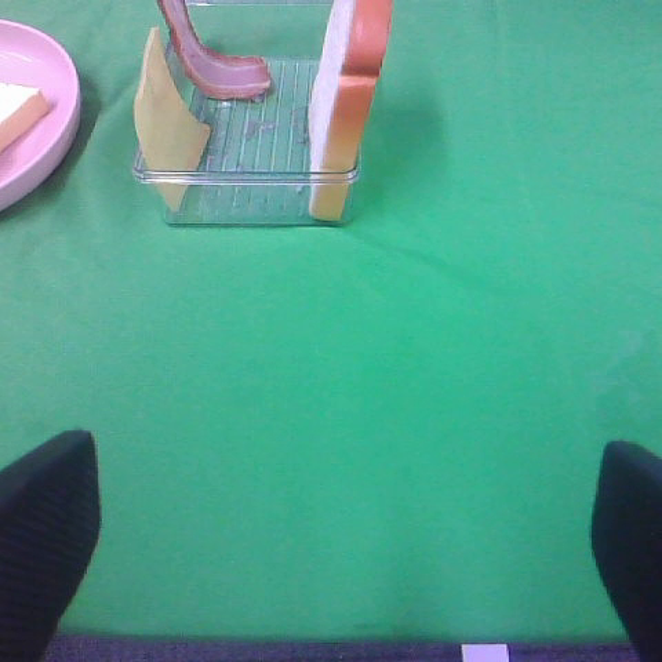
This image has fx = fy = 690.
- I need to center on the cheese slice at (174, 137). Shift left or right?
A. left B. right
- A
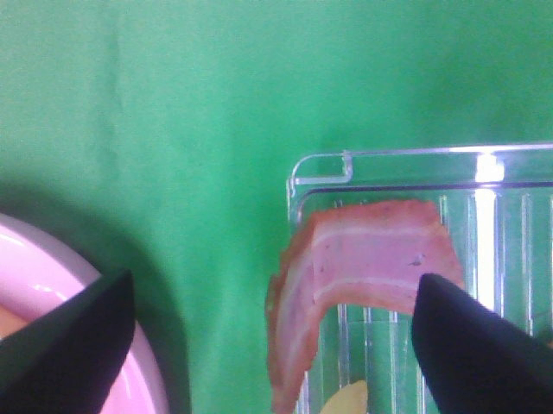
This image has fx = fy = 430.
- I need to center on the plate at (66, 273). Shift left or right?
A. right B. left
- B
